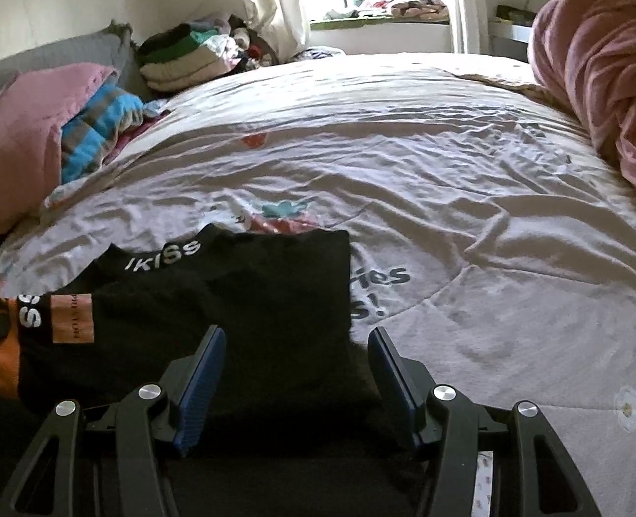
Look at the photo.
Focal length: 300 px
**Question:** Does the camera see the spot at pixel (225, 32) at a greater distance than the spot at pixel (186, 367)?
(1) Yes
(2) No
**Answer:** (1)

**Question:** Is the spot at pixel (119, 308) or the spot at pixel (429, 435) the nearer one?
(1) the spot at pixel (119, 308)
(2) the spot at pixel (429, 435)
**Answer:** (2)

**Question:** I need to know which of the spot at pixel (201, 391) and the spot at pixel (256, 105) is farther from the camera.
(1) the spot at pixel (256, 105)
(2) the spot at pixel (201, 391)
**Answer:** (1)

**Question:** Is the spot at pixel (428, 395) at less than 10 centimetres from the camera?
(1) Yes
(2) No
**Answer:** (1)

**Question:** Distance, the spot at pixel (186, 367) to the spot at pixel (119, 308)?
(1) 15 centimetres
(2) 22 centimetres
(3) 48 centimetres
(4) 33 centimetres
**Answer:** (2)

